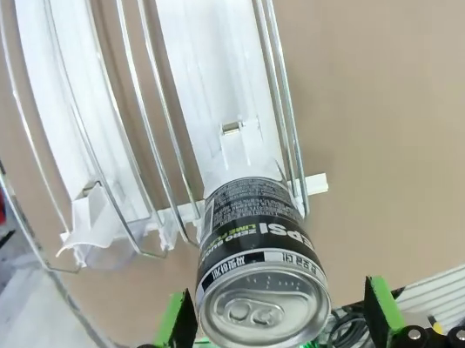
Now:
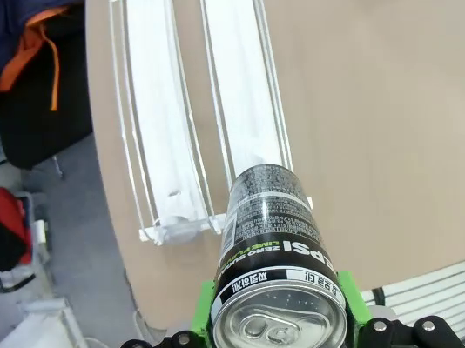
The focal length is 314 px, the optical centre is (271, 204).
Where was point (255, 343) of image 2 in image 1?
moved
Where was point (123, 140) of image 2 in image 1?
[11, 107]
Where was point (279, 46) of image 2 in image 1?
out of view
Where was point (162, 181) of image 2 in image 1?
[74, 164]
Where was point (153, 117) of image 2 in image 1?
[45, 61]
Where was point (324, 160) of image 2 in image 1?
[348, 108]
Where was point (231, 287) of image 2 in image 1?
on the gripper
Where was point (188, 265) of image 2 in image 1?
[139, 278]
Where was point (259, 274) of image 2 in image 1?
moved
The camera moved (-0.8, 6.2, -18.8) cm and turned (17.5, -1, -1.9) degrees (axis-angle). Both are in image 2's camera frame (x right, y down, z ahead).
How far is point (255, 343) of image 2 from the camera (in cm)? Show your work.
Same point in image 1: it moved, so can't triangulate
Estimated depth ≈ 11.7 cm
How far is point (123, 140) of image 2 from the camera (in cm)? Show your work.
Same point in image 1: (11, 107)
Lens distortion: too large to triangulate
Estimated depth ≈ 40.1 cm
